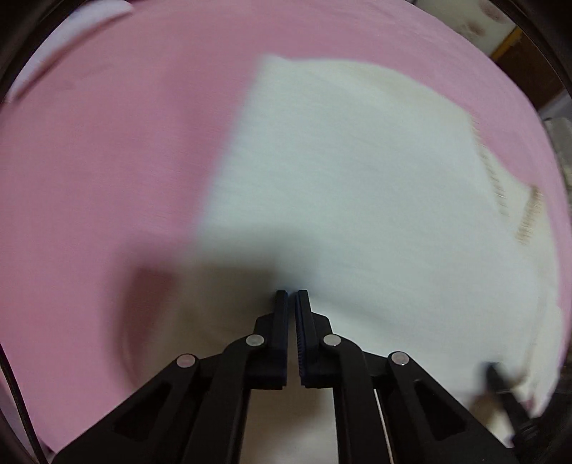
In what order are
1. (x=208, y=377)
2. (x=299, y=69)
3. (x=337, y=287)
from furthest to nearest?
(x=299, y=69)
(x=337, y=287)
(x=208, y=377)

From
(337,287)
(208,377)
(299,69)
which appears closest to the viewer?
(208,377)

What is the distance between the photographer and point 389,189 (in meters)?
0.129

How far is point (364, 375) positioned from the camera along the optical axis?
0.053 metres

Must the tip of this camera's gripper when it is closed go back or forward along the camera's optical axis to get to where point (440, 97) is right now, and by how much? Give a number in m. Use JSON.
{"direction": "forward", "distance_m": 0.046}

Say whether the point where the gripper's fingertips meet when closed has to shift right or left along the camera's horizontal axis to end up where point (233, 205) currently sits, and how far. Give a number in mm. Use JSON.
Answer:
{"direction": "left", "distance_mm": 27}

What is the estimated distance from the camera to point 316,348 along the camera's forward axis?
0.235 feet

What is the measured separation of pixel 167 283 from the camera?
0.109m

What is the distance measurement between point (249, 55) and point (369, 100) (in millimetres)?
126

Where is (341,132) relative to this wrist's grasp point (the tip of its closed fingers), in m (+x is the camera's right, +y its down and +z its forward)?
(0.038, -0.109, 0.002)

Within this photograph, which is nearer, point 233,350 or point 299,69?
point 233,350

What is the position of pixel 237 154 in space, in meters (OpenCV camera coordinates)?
(-0.028, -0.051, 0.119)

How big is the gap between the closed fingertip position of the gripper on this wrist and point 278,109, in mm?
127

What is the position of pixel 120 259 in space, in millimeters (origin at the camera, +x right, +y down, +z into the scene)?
(-104, 11, 111)

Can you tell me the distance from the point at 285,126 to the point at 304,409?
180 millimetres

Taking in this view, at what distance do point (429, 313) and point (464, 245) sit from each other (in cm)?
6.7

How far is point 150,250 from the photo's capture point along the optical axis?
0.112 meters

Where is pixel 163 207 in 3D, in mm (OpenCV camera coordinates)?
(-73, -21, 117)

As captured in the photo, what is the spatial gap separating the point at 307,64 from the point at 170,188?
169 millimetres

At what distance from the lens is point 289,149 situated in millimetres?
124

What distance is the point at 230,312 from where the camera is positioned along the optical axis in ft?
0.356

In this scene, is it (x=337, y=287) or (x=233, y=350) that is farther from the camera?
(x=337, y=287)

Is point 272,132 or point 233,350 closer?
point 233,350

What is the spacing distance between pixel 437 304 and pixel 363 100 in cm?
16.7

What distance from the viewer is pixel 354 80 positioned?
0.156 meters

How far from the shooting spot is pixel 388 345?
0.365 ft

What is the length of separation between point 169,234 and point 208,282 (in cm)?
3.7
